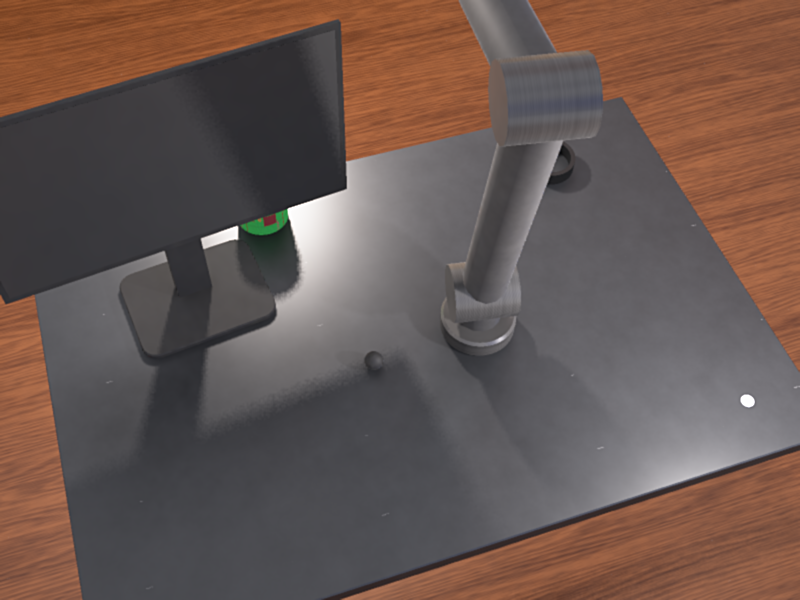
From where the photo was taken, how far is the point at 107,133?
124.8 centimetres

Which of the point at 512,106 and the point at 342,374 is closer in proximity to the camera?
the point at 512,106

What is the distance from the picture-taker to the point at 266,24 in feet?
10.790

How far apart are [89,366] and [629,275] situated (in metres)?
0.877

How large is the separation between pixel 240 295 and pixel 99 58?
1.902 m

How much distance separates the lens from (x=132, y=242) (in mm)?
1423

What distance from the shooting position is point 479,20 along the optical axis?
3.616ft

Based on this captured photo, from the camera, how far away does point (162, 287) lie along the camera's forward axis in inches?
62.92

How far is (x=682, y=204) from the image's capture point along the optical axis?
1.731m

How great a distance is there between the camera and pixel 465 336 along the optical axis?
60.11 inches

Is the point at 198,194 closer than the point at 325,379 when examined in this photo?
Yes

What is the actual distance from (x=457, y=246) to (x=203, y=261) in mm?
423

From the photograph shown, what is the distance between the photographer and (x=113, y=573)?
1343mm

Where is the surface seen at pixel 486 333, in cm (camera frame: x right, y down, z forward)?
(13.3, 5.2, 153.1)

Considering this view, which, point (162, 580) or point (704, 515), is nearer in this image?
point (162, 580)

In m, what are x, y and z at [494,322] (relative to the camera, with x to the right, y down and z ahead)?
(0.145, 0.035, 1.526)

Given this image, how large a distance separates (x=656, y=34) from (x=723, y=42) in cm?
22.0
